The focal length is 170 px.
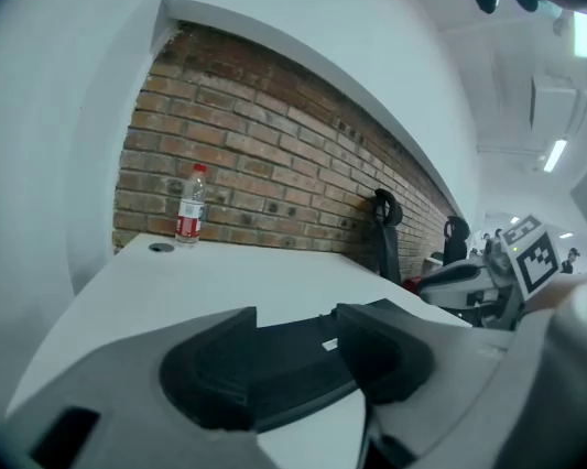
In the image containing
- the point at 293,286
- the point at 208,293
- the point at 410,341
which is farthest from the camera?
the point at 293,286

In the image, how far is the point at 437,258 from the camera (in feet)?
5.300

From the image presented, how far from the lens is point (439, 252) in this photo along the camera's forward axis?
1695mm

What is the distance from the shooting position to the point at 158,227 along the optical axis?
0.416 metres

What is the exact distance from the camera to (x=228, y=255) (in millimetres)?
444

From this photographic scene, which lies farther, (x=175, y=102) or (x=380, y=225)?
(x=380, y=225)

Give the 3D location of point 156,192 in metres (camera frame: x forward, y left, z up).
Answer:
(0.391, 0.392, 0.119)

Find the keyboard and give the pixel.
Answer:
(300,353)

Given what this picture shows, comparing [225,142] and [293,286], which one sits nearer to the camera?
[293,286]

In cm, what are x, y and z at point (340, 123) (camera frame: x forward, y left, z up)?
(61.1, -20.2, 46.8)

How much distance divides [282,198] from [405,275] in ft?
4.599

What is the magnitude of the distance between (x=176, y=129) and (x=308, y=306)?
0.574 m

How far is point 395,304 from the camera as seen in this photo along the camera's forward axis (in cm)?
38.6

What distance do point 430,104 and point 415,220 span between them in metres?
0.861

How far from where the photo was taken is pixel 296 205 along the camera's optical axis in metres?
0.620

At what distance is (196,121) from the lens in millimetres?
386

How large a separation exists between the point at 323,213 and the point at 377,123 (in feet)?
1.865

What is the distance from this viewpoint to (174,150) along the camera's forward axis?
38.3cm
